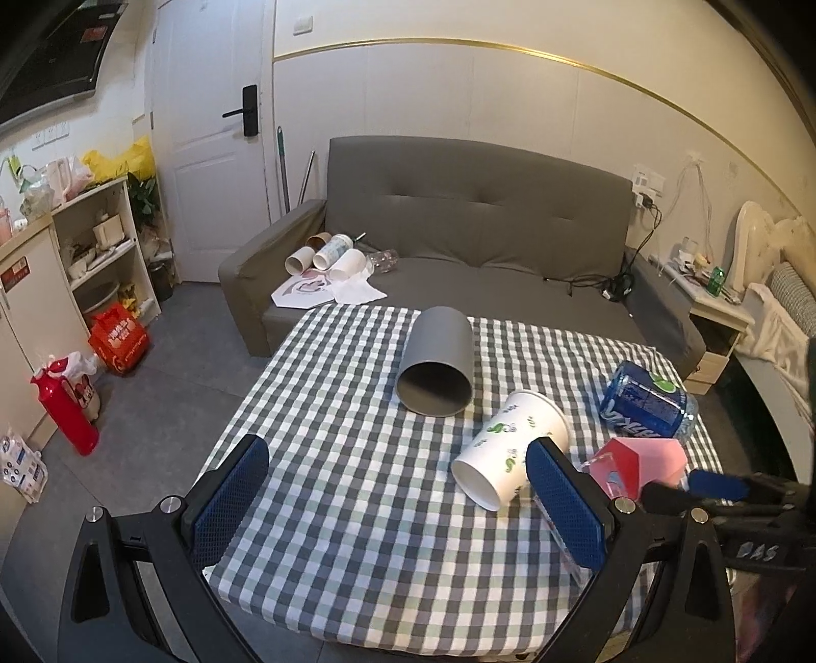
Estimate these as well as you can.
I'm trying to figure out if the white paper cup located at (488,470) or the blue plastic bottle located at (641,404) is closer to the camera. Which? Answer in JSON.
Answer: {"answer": "white paper cup"}
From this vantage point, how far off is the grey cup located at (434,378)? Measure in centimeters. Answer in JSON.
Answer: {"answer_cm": 32.9}
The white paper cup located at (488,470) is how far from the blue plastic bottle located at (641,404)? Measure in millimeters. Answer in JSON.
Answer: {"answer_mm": 190}
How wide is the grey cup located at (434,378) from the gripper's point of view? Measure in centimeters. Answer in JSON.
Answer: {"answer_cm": 6.6}
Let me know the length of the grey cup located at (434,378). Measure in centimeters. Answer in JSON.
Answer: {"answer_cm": 11.2}
